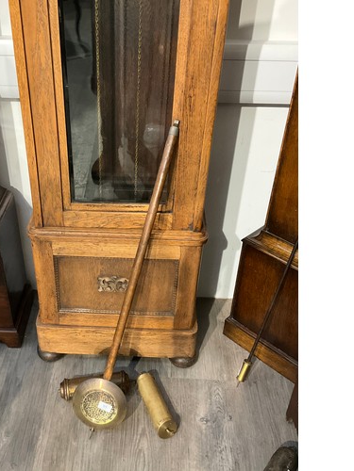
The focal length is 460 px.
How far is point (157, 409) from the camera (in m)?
1.226
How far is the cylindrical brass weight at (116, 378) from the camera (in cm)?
129.2
